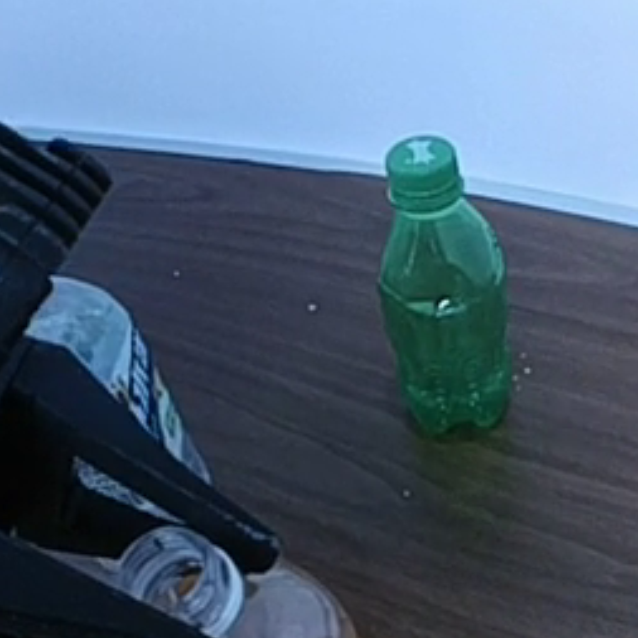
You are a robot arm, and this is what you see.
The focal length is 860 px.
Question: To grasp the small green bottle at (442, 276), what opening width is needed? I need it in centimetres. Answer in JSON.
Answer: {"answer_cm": 5.6}

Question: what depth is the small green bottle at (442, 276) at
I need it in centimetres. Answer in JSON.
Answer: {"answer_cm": 36.2}

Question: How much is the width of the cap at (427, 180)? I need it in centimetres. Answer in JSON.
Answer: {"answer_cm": 3.0}

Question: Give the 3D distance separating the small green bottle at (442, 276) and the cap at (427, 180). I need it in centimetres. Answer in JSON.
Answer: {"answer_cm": 4.6}

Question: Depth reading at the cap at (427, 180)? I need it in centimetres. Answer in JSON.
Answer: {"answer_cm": 33.3}

